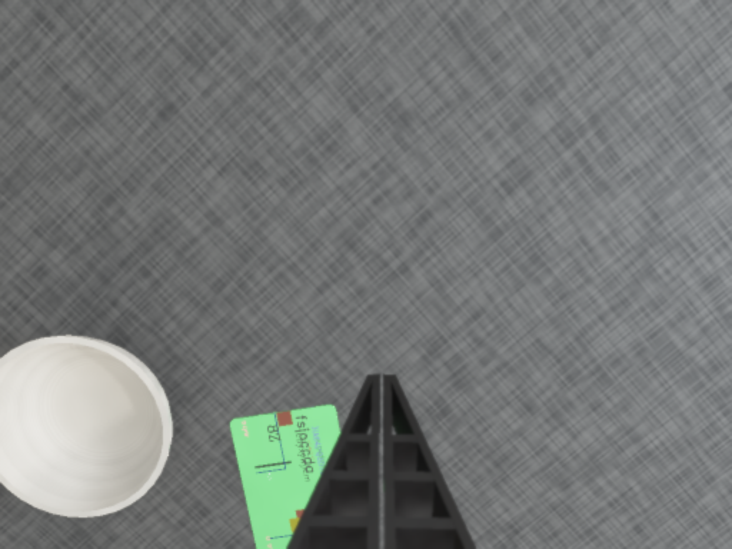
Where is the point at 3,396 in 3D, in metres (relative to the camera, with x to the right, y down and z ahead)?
(-0.166, 0.056, 0.199)

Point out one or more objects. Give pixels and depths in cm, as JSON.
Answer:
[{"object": "bowl", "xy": [80, 426], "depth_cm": 21.5}, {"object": "card", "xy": [282, 466], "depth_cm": 22.3}]

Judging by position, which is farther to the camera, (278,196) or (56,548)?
(56,548)

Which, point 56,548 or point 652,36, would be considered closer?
point 652,36

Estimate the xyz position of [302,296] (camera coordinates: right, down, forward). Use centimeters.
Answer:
(-3.1, 1.1, 21.0)

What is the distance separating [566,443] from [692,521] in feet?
0.273

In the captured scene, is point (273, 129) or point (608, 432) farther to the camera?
point (608, 432)

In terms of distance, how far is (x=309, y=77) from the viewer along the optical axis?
0.195m

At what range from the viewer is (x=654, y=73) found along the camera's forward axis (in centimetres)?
19.6

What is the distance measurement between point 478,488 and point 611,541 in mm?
79

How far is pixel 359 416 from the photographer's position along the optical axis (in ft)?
0.385

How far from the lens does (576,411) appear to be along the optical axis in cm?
22.0

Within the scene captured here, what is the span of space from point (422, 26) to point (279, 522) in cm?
25.2

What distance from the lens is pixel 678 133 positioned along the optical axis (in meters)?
0.200

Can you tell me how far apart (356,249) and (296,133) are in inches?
2.35

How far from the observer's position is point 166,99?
19.6cm

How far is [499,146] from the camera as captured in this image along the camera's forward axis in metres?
0.200

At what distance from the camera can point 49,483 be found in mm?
205
